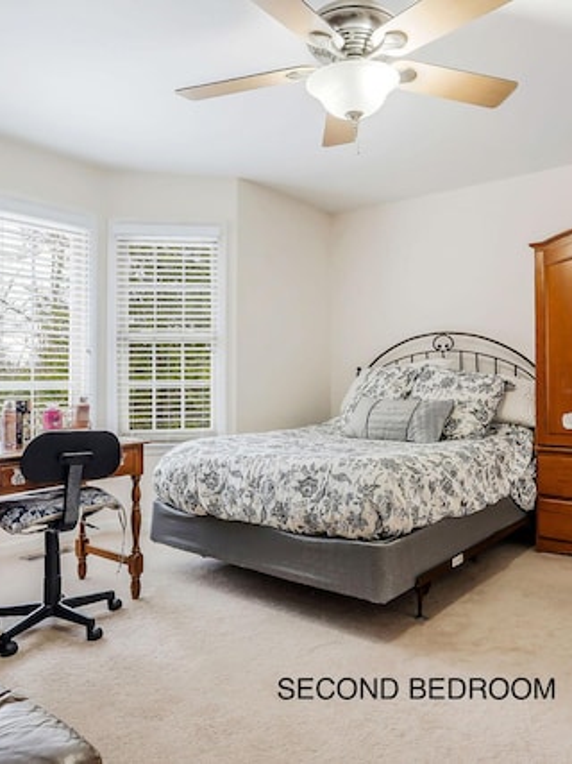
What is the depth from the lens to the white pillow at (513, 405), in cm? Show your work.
Edge pixels: (515, 377), (515, 424)
Actual span across the view ~ 31.1 cm
Apparent span = 424 - 377 = 47 px
Focal length ~ 580 px
Depth = focal length * actual span / apparent span = 580 * 31.1 / 47 = 383.8 cm
